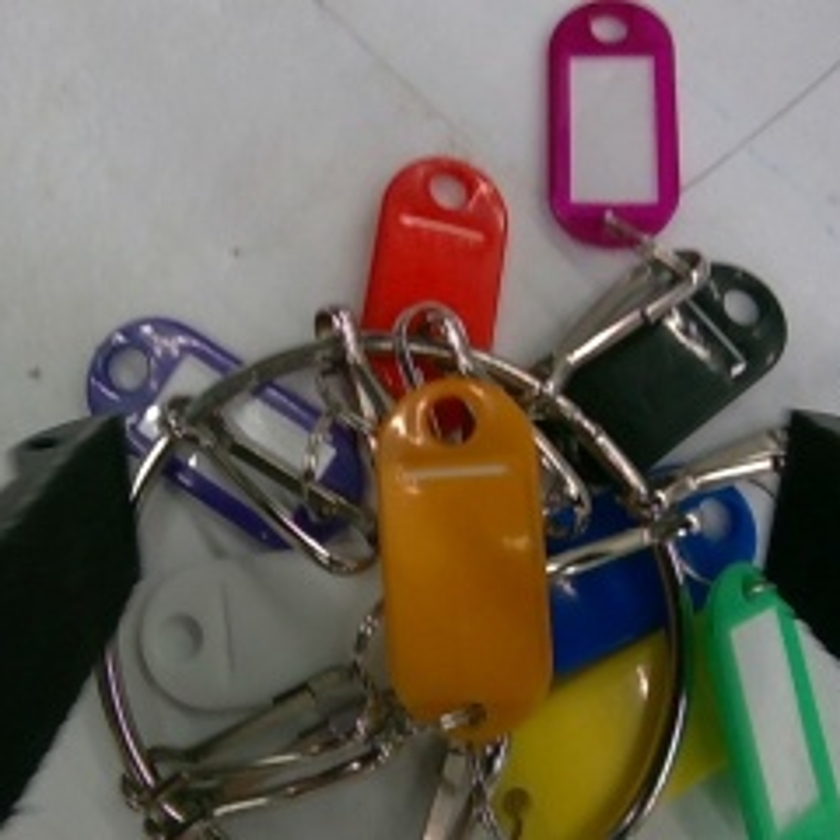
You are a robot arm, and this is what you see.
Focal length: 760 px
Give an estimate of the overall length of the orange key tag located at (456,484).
Estimated 2 in.
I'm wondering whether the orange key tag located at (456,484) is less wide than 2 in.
Yes
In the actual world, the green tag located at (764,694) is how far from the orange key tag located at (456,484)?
They're about 2 in apart.
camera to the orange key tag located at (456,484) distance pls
Roughly 4 in.
